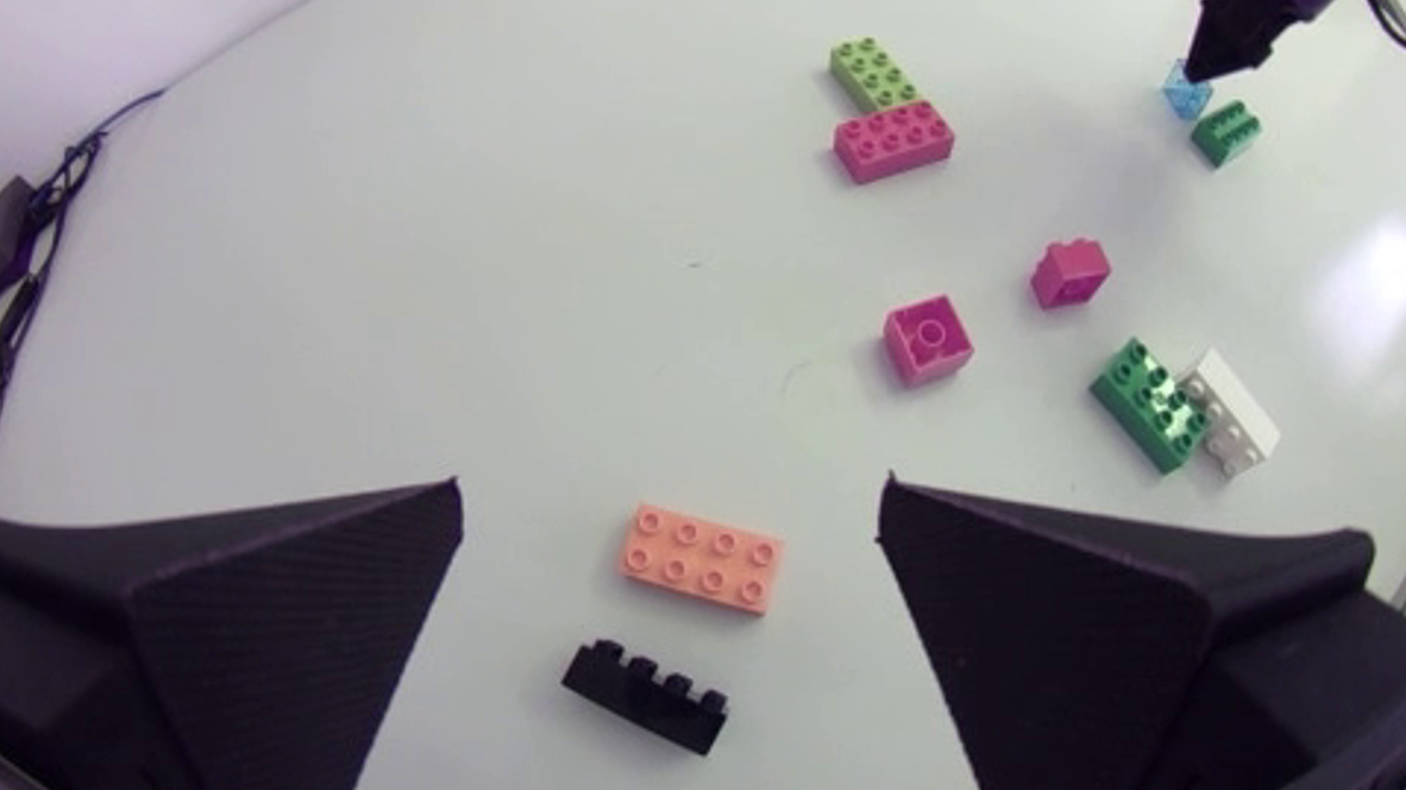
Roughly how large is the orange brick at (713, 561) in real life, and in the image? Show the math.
True size: about 6.2 cm
Opposite edges: (627, 538), (774, 578)
Size in the image = sqrt((774 - 627)^2 + (578 - 538)^2) = 152 px
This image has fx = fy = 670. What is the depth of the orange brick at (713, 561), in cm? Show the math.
Depth = focal length * true size / size in the image = 670 * 6.2 / 152 = 27.3 cm
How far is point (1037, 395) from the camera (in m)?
0.286
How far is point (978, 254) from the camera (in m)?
0.325
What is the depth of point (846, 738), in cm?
23.1
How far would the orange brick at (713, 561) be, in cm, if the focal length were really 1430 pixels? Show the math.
Depth = focal length * true size / size in the image = 1430 * 6.2 / 152 = 58.3 cm
